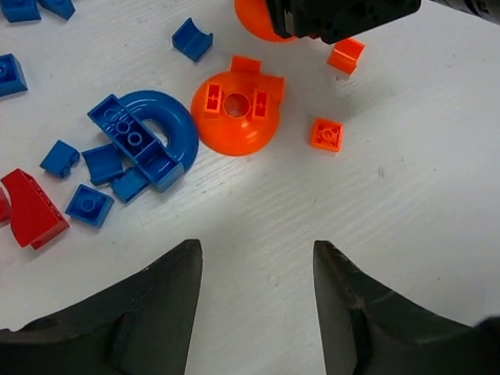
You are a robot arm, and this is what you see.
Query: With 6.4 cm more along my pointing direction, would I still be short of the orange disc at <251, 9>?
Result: Yes.
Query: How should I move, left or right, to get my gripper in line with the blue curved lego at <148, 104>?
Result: Left.
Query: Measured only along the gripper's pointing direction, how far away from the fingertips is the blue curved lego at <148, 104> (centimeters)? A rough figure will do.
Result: About 8 cm.
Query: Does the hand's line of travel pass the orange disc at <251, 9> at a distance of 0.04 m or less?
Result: Yes.
